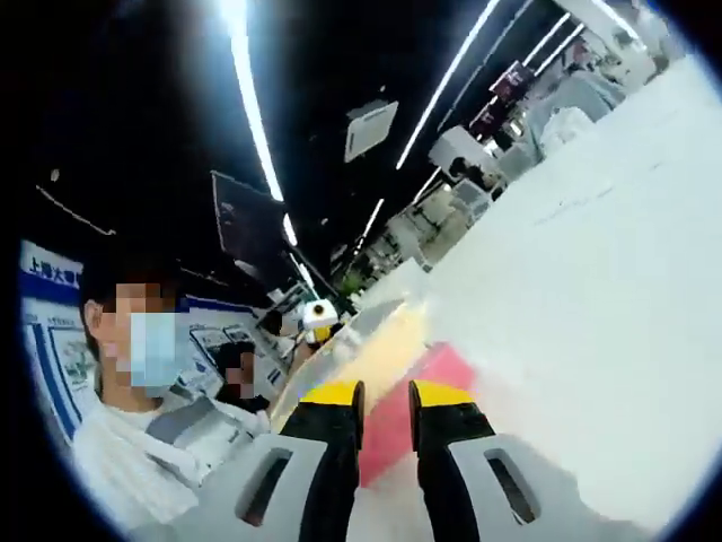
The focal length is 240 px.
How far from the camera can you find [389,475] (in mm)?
132

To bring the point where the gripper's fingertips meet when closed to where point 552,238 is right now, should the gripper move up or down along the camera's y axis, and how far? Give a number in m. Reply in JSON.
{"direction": "up", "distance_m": 0.101}

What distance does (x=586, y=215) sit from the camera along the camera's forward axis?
200 mm

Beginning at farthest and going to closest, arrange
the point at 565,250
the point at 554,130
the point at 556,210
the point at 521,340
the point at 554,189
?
the point at 554,130 → the point at 554,189 → the point at 556,210 → the point at 565,250 → the point at 521,340

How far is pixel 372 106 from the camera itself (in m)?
2.794

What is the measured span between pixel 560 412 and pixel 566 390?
0.014 metres

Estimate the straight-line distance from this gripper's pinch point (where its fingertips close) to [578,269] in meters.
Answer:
0.172

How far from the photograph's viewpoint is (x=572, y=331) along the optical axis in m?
0.120

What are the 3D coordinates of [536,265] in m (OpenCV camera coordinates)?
(0.171, -0.011, 0.231)

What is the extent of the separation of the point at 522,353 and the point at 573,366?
50mm

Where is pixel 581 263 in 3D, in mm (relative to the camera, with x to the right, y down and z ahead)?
(174, -11, 159)

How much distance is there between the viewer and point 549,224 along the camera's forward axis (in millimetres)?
276

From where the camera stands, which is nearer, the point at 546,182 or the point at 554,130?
the point at 546,182

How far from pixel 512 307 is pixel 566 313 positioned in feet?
0.244

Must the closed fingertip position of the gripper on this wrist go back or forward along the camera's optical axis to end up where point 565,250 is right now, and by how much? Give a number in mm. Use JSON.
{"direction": "forward", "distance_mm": 69}

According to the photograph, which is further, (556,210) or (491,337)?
(556,210)

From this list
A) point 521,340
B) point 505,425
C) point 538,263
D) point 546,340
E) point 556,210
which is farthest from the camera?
point 556,210

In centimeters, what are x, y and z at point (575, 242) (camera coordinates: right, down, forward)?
(19.9, -3.5, 18.9)

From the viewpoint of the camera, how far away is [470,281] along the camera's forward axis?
37.5 cm

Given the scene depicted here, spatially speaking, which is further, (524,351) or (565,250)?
(565,250)

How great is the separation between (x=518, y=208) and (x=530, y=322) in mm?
422

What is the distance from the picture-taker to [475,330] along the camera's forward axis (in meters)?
0.238

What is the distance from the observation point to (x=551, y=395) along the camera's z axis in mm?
98

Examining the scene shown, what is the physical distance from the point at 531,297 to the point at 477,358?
0.255 ft

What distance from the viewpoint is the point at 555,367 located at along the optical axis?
112 mm

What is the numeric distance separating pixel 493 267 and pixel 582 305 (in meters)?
0.218

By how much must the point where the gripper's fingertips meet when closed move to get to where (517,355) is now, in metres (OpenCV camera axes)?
(0.088, 0.004, 0.025)
